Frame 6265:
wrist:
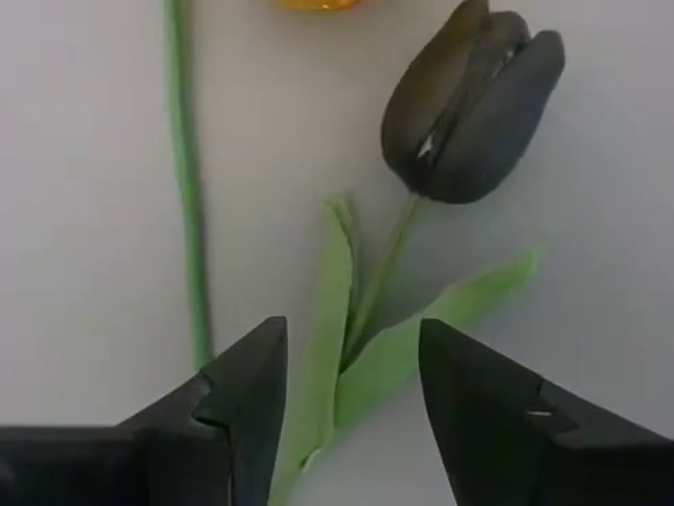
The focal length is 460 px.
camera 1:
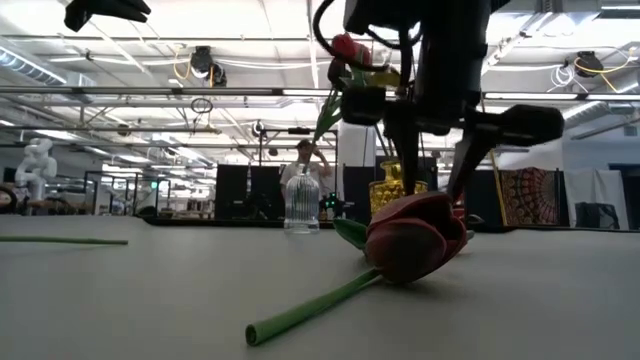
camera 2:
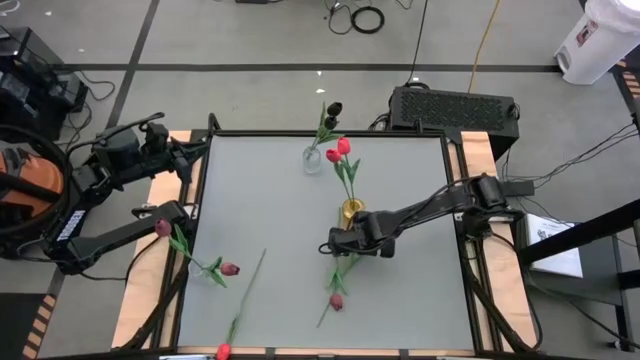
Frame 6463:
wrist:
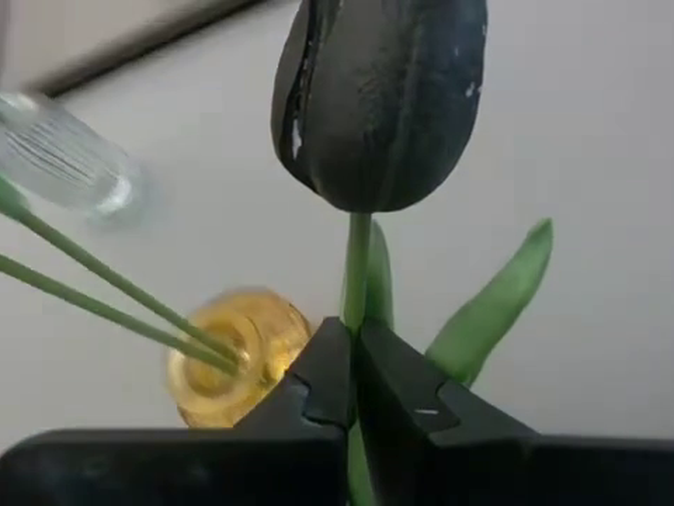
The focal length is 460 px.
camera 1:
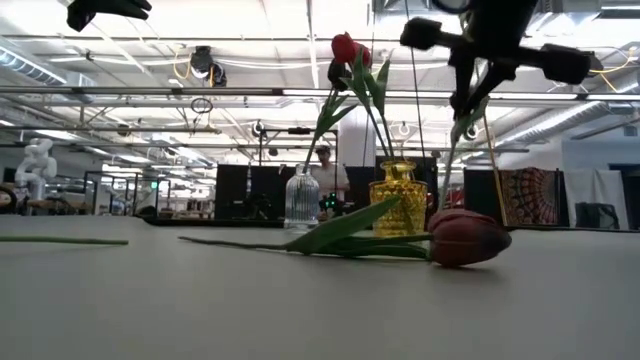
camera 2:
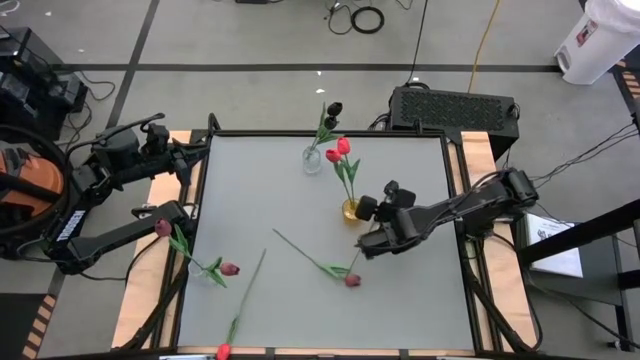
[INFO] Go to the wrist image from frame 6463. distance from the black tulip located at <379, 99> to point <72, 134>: 294 mm
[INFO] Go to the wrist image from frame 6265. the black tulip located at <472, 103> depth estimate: 104 mm
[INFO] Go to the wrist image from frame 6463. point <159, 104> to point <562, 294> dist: 339 mm
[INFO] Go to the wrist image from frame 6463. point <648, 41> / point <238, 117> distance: 270 mm
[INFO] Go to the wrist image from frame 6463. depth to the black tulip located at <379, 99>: 78 mm
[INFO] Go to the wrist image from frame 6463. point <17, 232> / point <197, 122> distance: 193 mm
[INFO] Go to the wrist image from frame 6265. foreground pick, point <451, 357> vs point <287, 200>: Point <451, 357>
